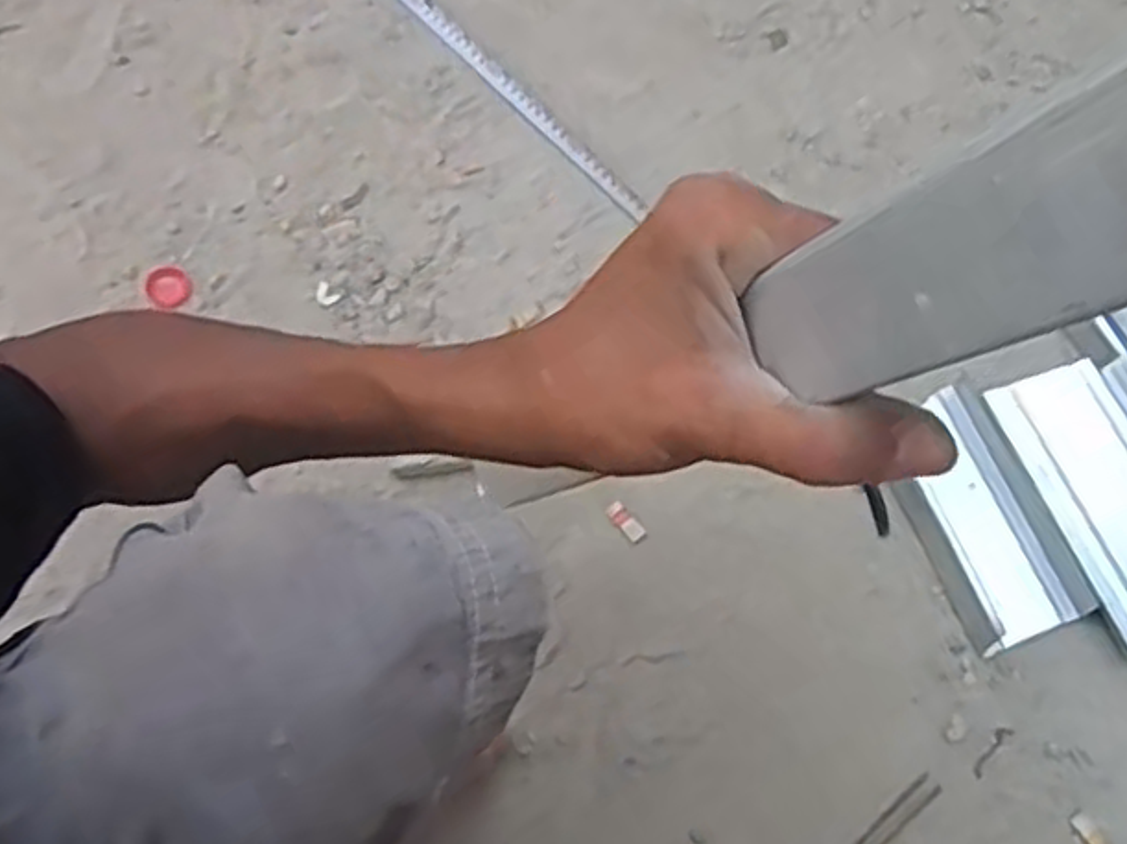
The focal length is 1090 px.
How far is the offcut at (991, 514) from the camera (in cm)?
73.7
